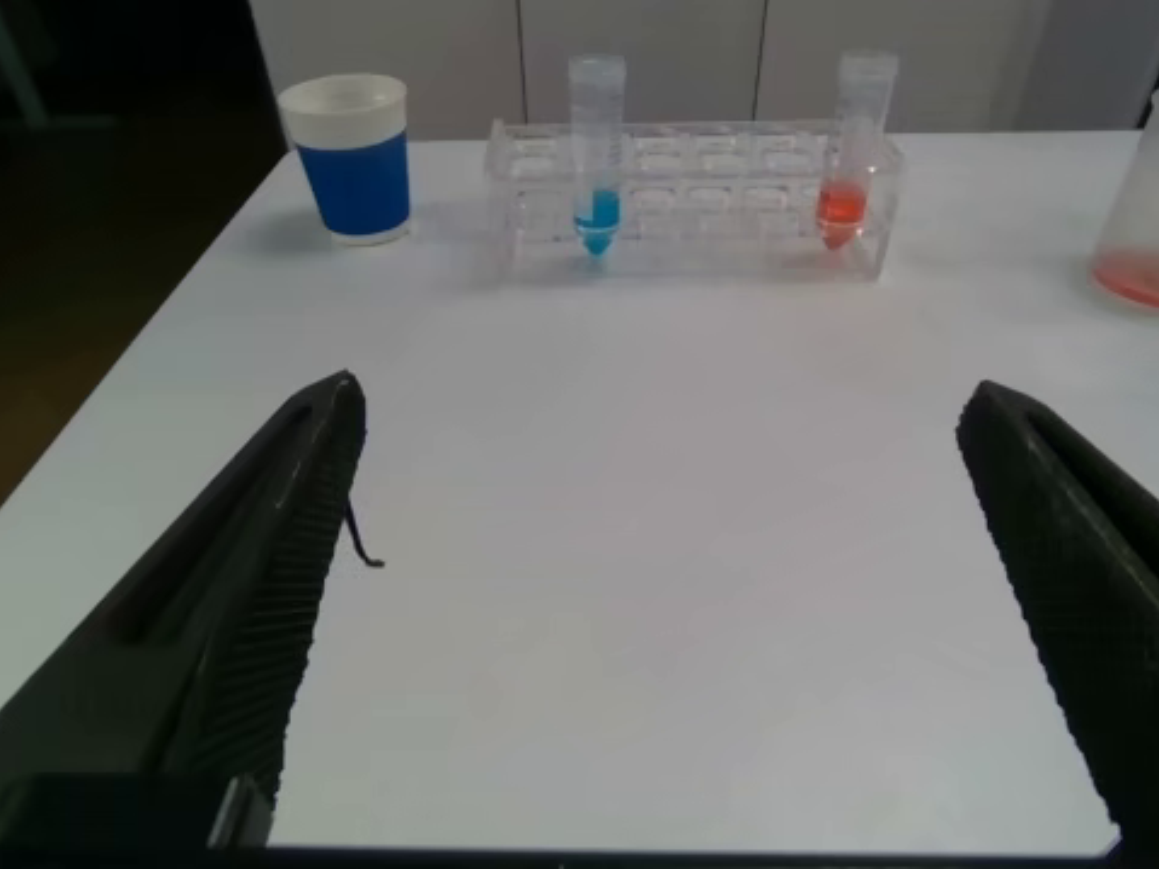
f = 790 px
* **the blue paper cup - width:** 2.4 inches
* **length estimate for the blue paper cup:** 4.2 inches
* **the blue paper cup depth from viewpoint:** 18.8 inches
